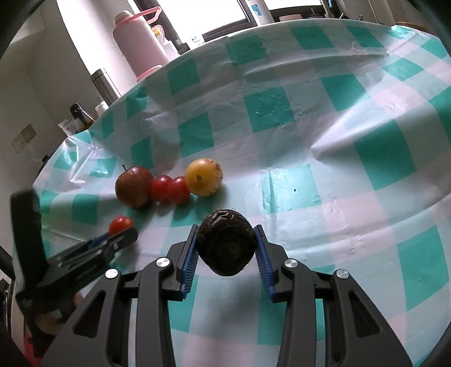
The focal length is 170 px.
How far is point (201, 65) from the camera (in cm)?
22.8
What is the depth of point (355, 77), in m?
0.15
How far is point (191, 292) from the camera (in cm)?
12.8
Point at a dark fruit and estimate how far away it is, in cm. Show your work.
Pixel: (225, 246)
Edge pixels: (204, 262), (247, 220)
Span in pixels = sqrt((247 - 204)^2 + (262 - 220)^2) = 60 px
True span ≈ 3.8 cm
Depth = focal length * true span / span in pixels = 170 * 3.8 / 60 = 10.8 cm
